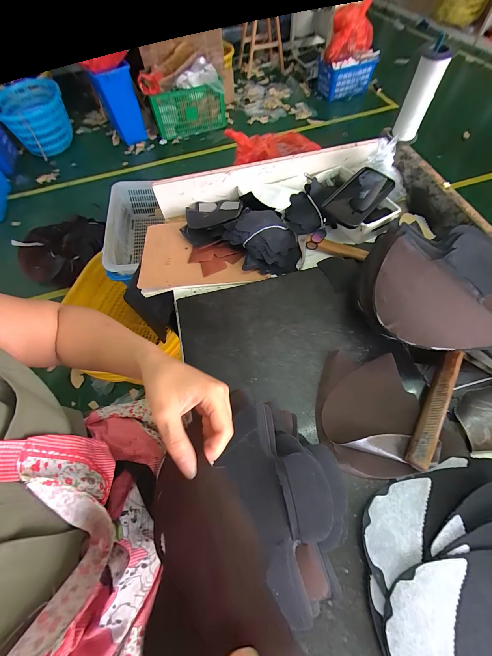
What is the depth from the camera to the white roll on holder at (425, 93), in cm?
48.2
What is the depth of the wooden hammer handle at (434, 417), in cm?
35.3
